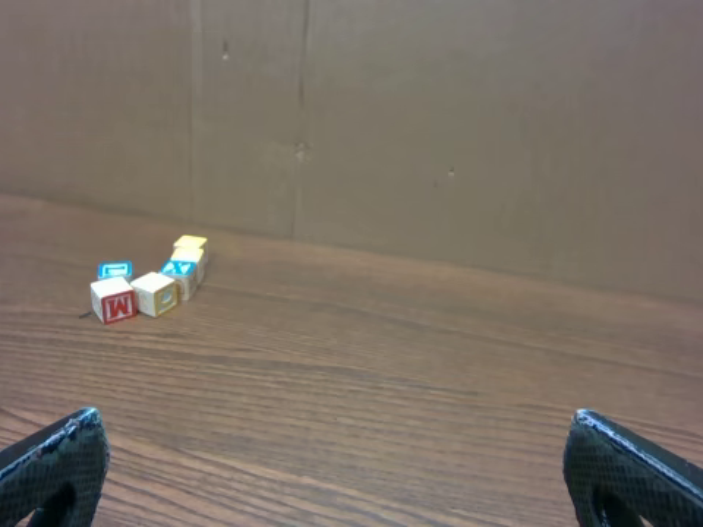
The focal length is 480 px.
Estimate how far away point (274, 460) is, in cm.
31.5
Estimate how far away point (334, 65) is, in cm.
55.7
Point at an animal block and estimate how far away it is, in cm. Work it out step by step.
Pixel: (110, 292)
Edge pixels: (109, 278), (117, 320)
Size in the image = sqrt((117 - 109)**2 + (320 - 278)**2) = 43 px
Actual size ~ 4.0 cm
Distance from the camera = focal length * actual size / size in the image = 480 * 4.0 / 43 = 44.7 cm
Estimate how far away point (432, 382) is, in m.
0.400
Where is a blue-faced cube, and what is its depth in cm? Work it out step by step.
Pixel: (179, 270)
Edge pixels: (172, 260), (194, 290)
Size in the image = sqrt((194 - 172)**2 + (290 - 260)**2) = 37 px
Actual size ~ 3.8 cm
Distance from the camera = focal length * actual size / size in the image = 480 * 3.8 / 37 = 49.3 cm
